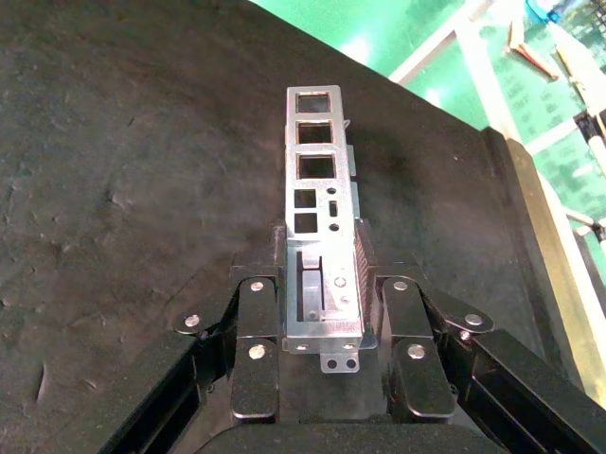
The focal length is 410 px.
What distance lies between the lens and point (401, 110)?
0.31m

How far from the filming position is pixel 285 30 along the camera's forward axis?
261 millimetres

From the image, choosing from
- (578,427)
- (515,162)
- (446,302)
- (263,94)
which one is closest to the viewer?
(578,427)

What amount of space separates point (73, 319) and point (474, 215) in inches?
10.86

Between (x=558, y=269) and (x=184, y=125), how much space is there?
314mm

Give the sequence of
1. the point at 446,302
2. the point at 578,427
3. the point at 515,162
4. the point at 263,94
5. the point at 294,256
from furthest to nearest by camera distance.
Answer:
the point at 515,162 > the point at 263,94 > the point at 294,256 > the point at 446,302 > the point at 578,427

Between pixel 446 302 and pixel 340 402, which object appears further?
pixel 340 402

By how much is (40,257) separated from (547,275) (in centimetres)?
34.1

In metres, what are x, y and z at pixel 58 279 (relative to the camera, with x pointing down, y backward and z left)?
(0.018, -0.136, 0.083)

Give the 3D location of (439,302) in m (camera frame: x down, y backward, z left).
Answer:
(0.021, -0.114, -0.038)

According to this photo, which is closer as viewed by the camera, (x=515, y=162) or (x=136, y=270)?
(x=136, y=270)

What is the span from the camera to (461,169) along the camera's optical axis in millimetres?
329

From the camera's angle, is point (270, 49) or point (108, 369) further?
point (270, 49)

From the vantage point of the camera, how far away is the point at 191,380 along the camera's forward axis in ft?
0.32

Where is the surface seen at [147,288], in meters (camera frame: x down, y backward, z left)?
(0.023, -0.152, 0.058)

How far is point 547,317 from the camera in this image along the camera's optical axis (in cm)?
31.0

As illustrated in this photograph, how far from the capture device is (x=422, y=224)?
0.27 meters

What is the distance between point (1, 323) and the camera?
0.12 metres

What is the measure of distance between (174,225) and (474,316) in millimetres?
117

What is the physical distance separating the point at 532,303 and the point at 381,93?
0.642 feet

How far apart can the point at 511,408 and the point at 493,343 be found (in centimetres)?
1.4

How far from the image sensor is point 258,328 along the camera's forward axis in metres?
0.10

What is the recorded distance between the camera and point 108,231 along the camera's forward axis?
5.97 inches
